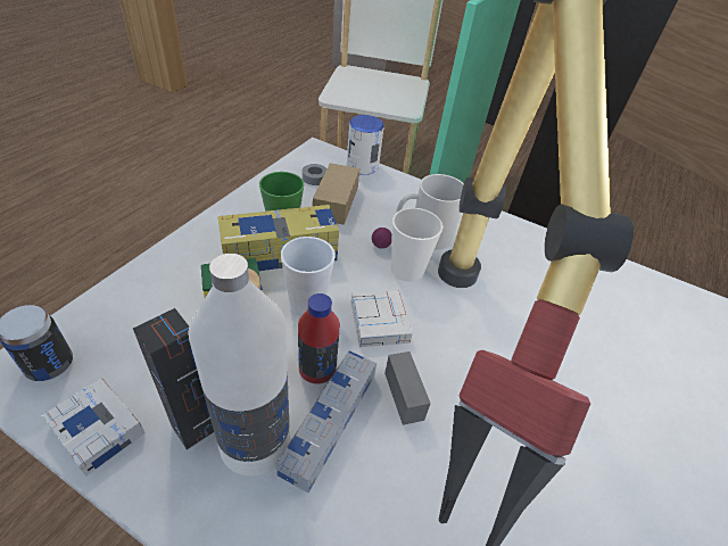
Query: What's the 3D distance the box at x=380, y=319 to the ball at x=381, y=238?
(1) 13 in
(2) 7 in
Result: 2
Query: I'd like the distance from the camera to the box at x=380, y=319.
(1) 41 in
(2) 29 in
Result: 2
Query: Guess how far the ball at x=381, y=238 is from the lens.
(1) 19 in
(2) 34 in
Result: 2
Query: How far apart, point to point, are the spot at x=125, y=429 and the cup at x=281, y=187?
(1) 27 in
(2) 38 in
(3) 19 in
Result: 3
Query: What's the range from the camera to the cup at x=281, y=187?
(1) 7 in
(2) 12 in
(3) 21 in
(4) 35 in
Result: 4
